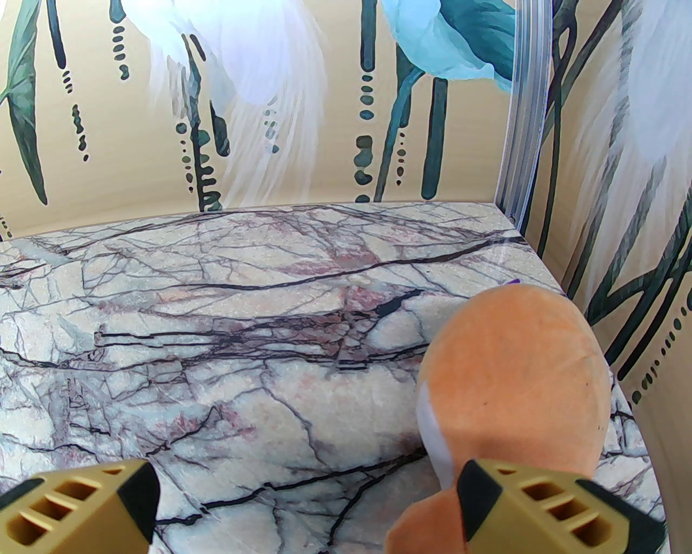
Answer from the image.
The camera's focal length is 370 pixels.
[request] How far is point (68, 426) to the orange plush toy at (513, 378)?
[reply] 26.9 cm
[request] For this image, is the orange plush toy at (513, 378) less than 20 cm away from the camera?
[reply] yes
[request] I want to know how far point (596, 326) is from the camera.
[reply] 29.0 cm
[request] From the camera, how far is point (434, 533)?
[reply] 10.8 cm
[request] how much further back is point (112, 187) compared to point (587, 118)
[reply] 15.5 cm
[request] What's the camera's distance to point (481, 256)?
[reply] 33.0 cm
